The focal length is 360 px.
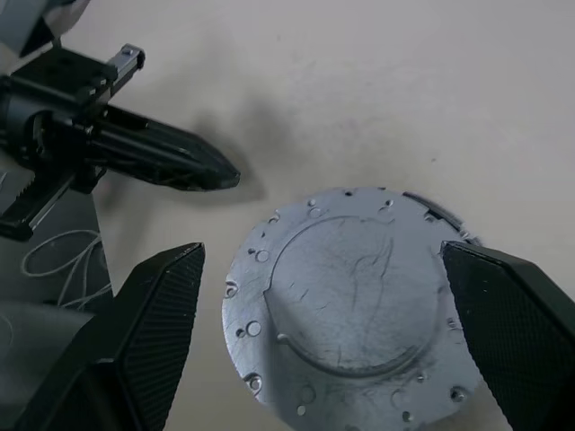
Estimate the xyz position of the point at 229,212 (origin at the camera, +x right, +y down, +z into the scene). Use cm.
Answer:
(-3.2, -0.2, 20.9)

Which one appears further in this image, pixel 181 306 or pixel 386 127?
pixel 386 127

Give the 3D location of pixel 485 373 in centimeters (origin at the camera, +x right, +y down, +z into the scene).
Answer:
(4.5, 3.5, 7.9)

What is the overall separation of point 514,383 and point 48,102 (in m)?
0.204

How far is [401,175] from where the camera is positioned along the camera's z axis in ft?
0.686

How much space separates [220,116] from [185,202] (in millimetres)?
75

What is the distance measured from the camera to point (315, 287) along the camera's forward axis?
134 mm

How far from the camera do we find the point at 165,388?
0.233 ft

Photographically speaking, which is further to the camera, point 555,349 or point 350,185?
point 350,185

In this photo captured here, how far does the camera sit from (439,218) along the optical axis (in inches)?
5.74

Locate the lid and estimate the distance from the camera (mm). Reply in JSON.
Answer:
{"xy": [346, 297], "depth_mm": 129}

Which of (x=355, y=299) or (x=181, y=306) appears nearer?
(x=181, y=306)

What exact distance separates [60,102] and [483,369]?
196 millimetres

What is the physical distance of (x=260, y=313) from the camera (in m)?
0.135

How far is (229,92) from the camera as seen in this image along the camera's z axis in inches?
10.61

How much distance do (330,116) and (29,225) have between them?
0.186 m

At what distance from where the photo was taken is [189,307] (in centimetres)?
8.8

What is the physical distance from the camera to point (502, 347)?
7.2cm
